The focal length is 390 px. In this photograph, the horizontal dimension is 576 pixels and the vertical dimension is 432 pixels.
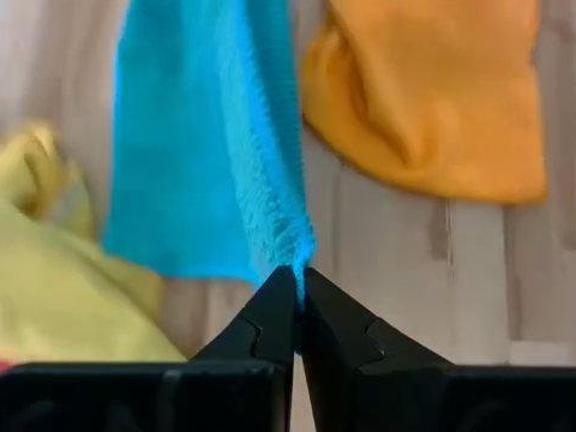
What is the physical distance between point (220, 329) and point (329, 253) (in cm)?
9.9

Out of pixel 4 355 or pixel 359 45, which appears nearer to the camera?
pixel 4 355

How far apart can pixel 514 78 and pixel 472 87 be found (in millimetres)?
36

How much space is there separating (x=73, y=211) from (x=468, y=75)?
1.074ft

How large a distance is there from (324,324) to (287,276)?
0.080 feet

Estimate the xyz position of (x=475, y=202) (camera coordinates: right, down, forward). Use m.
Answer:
(0.147, -0.011, 0.313)

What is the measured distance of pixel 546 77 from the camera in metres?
0.34

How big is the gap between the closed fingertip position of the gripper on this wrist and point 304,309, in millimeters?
23

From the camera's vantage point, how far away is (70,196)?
28.5cm

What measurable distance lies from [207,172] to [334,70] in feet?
0.42

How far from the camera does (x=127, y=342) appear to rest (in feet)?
0.78

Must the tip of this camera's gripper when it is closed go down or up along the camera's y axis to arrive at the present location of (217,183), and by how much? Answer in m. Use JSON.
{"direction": "up", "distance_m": 0.045}

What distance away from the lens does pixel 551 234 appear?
0.31m

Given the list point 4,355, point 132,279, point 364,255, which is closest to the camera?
point 4,355

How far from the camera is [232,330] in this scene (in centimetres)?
6.7

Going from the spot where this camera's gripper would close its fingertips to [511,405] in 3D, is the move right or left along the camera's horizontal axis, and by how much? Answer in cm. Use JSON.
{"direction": "right", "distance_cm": 1.7}

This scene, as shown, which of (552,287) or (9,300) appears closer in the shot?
(9,300)

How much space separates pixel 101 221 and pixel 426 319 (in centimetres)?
25.7

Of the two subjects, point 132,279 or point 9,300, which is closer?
point 9,300

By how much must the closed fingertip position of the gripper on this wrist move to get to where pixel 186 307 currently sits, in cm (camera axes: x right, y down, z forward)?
(-7.9, 4.8, 17.3)

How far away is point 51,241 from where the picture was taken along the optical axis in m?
0.24

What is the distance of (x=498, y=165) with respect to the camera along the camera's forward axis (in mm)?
311

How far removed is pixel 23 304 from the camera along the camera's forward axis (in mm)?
225

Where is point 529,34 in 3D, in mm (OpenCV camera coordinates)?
(201, -151, 333)

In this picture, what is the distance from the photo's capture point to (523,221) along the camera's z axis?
12.31 inches

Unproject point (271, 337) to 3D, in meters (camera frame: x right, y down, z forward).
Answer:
(-0.003, 0.020, 0.065)

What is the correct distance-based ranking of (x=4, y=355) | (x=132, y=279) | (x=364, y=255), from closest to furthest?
(x=4, y=355) < (x=132, y=279) < (x=364, y=255)
